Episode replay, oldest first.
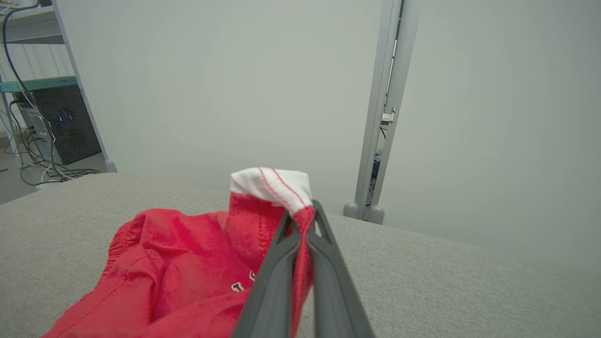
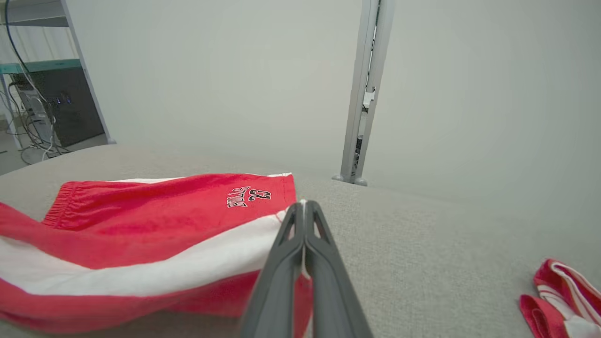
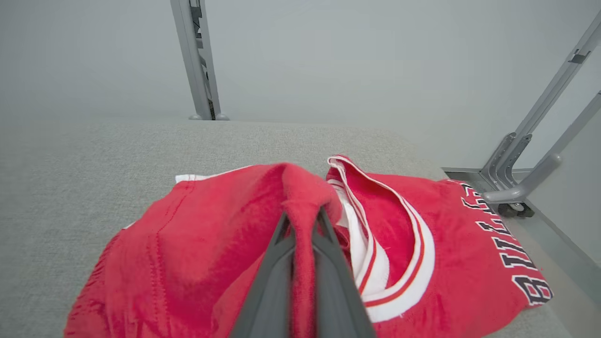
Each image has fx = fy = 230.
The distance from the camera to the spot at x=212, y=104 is 65.1 cm.
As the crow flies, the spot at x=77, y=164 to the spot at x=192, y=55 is 41.9 cm.
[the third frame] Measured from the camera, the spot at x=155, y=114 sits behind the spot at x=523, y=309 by 44.0 cm.
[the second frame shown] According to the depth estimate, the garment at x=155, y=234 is 26.3 cm from the camera.
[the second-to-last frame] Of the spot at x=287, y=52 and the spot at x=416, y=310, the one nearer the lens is the spot at x=416, y=310.
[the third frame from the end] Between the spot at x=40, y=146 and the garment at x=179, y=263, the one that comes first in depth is the garment at x=179, y=263.
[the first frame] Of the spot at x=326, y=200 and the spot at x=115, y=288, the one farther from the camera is the spot at x=326, y=200.
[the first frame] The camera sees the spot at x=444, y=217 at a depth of 59.9 cm.
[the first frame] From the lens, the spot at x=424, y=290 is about 24.6 cm away.
